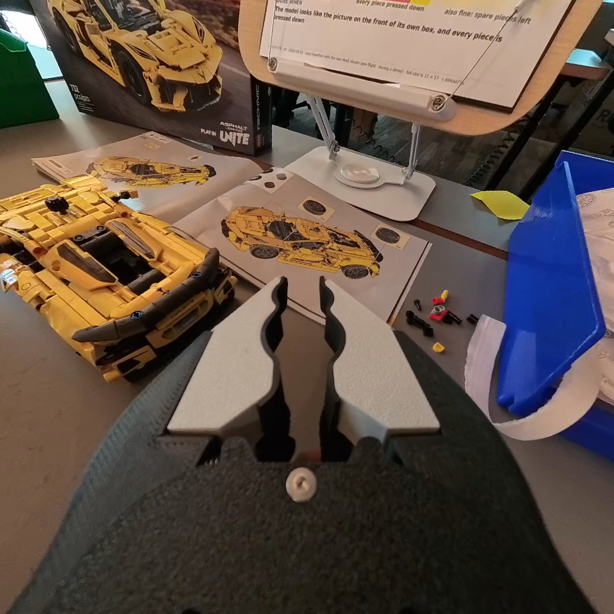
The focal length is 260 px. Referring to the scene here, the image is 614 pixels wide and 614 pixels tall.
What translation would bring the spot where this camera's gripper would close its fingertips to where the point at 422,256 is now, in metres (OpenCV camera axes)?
(0.141, -0.046, 0.161)

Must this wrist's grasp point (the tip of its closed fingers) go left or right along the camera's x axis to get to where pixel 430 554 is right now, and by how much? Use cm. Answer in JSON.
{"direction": "right", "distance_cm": 2.1}

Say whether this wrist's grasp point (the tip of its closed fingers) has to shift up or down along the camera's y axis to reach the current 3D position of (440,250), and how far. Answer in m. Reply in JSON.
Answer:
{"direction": "up", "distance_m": 0.055}

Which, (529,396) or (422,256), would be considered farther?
(422,256)

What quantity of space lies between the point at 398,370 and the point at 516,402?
0.150 meters

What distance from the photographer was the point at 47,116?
47.4 cm

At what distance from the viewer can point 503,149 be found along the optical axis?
2.487m

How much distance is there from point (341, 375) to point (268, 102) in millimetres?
501

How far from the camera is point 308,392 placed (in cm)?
20.0

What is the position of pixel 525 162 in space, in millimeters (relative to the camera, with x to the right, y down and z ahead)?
(1991, -1314, 2343)

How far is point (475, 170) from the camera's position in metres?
2.160

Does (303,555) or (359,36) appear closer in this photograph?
(303,555)

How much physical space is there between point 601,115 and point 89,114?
147.88 inches

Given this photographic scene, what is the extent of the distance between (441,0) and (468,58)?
0.054 meters

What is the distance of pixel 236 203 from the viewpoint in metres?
0.324

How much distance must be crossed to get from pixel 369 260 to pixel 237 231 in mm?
157

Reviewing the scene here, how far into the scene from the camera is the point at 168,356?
20.8cm

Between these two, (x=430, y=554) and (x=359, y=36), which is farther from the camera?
(x=359, y=36)

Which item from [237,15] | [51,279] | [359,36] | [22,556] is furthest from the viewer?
[237,15]

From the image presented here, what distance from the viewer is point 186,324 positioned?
0.198 metres

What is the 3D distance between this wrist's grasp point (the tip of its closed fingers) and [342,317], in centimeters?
5.6

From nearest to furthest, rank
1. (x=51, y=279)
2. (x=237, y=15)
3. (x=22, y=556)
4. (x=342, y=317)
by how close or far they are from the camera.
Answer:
(x=342, y=317) → (x=22, y=556) → (x=51, y=279) → (x=237, y=15)

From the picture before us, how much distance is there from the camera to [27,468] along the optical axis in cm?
15.7

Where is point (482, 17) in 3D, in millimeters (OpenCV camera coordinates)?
(148, -243, 217)

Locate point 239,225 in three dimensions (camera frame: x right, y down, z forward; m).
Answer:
(-0.080, -0.096, 0.304)

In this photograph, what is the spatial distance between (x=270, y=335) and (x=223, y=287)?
0.464ft

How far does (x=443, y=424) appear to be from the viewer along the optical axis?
2.53 inches
